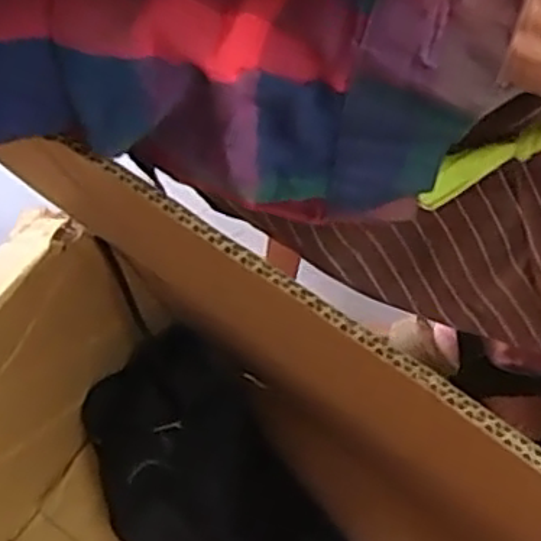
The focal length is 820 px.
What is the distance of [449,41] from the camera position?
0.218 m

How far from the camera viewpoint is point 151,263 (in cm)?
57.6

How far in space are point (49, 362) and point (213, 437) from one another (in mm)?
136

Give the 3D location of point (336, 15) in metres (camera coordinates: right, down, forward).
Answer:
(0.018, -0.069, 0.224)

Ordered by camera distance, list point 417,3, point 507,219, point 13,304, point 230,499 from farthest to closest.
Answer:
point 230,499 > point 13,304 > point 507,219 > point 417,3

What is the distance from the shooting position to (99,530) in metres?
0.708

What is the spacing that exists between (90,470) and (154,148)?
1.641 feet

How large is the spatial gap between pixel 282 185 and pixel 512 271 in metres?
0.142

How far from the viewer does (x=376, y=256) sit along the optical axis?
39.7 cm

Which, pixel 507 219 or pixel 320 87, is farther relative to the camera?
pixel 507 219

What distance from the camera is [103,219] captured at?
520 millimetres

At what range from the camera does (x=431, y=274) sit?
0.394 meters

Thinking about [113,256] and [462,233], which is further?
[113,256]

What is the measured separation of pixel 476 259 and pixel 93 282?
1.054 ft

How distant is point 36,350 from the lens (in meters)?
0.599

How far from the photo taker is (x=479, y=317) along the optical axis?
398mm

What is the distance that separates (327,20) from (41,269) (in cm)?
37.1

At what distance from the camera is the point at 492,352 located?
72.3cm

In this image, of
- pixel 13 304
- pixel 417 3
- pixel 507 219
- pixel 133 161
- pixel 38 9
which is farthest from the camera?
pixel 13 304

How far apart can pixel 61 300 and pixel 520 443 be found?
399 millimetres

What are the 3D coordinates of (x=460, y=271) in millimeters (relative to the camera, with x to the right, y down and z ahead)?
(92, 0, 389)

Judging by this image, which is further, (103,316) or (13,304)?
(103,316)

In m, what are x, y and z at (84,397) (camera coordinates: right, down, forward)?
(-0.154, 0.106, 0.686)
